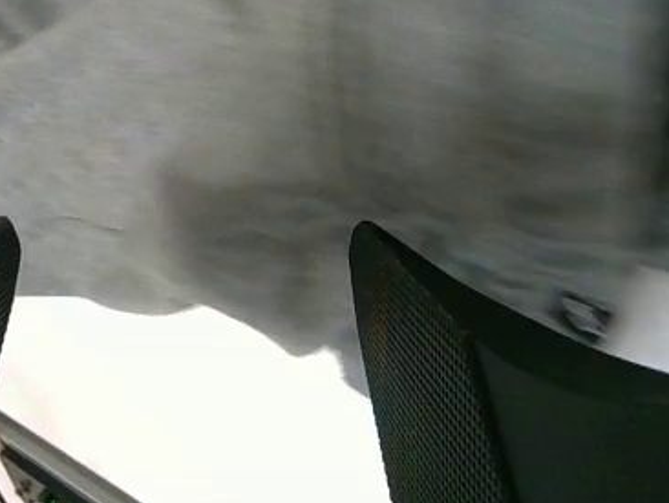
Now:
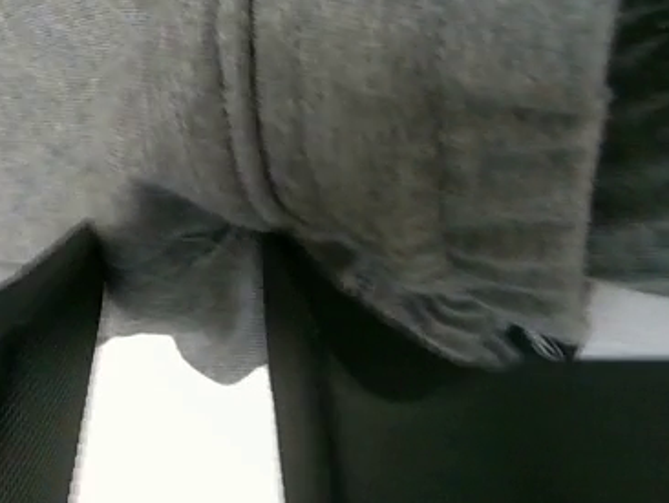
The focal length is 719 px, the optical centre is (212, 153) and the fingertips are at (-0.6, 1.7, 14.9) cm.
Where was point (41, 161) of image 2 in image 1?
[136, 137]
